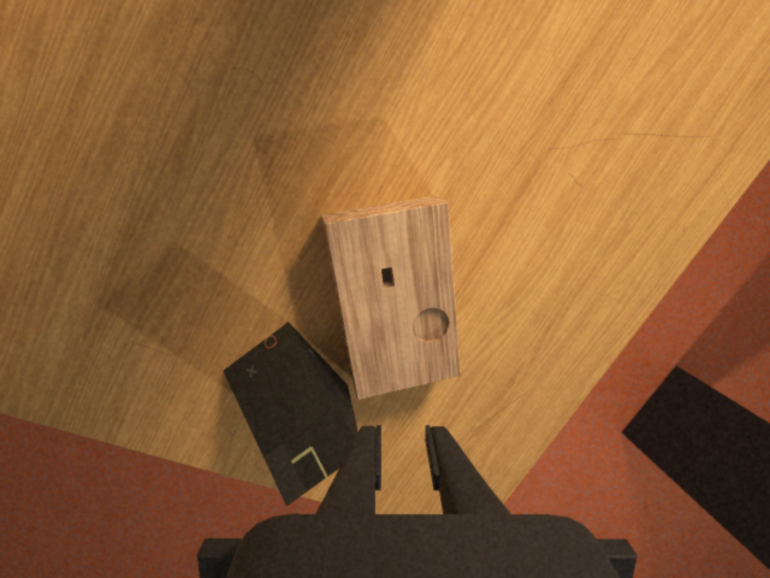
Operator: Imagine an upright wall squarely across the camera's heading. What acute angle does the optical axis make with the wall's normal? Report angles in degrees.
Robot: around 66 degrees
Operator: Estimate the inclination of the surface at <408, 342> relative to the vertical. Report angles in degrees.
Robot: around 89 degrees
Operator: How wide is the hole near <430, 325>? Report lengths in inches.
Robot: around 1.0 inches
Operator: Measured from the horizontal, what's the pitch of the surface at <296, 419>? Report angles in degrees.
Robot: around 46 degrees
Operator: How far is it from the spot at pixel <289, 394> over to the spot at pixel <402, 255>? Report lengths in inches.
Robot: around 4.5 inches
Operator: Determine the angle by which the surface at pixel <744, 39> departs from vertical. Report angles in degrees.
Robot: around 90 degrees
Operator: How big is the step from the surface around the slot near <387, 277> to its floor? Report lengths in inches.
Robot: around 0.4 inches
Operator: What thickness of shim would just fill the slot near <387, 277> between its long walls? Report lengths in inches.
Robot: around 0.3 inches
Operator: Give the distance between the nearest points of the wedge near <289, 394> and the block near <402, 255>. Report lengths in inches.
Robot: around 0.2 inches
